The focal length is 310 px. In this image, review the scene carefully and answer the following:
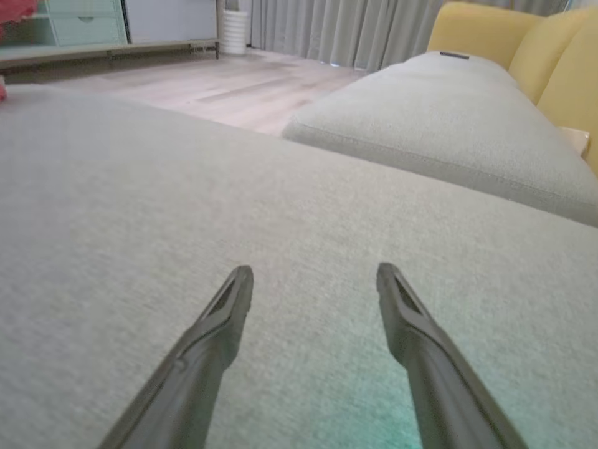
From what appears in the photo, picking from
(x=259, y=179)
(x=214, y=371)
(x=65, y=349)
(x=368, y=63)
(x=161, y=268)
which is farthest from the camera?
(x=368, y=63)

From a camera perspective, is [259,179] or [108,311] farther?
[259,179]

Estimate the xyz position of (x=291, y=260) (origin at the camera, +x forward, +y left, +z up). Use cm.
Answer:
(16.3, 0.4, -1.9)

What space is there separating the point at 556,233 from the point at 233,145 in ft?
0.94

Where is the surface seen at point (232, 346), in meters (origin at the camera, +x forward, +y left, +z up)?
(0.085, 0.019, -0.034)

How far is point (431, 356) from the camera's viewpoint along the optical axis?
0.220 feet

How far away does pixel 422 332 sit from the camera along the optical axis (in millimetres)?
73

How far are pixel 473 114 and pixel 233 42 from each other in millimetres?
3146

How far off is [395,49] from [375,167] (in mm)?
3587

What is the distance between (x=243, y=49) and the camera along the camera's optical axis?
3.25 meters

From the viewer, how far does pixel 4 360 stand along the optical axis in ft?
0.36

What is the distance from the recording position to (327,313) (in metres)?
0.14

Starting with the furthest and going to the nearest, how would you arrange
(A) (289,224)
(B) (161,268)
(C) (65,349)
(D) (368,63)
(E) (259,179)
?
1. (D) (368,63)
2. (E) (259,179)
3. (A) (289,224)
4. (B) (161,268)
5. (C) (65,349)

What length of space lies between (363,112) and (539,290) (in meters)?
0.46

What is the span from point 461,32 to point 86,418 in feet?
9.57

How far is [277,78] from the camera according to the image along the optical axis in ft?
8.36

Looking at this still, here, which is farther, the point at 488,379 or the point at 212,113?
the point at 212,113

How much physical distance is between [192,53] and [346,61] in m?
1.62

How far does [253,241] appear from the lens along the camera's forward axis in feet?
0.56

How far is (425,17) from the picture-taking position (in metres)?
3.04

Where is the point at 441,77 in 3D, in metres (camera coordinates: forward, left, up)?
(0.926, -0.425, 0.436)

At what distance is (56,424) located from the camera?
0.09 meters
